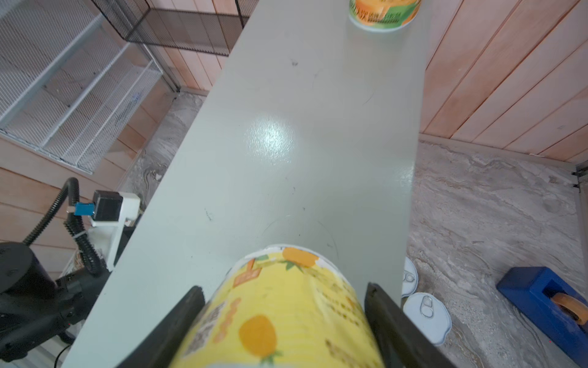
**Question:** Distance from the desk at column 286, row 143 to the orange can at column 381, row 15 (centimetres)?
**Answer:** 16.2

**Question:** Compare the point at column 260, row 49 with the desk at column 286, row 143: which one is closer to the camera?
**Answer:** desk at column 286, row 143

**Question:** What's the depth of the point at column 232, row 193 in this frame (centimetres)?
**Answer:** 17.7

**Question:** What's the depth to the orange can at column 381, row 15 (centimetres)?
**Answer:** 21.0

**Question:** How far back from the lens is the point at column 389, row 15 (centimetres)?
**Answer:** 20.8

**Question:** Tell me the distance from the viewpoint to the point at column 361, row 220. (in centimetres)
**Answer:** 15.3

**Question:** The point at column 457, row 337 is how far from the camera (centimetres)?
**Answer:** 38.8

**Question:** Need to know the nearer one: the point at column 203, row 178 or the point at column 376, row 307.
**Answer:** point at column 376, row 307

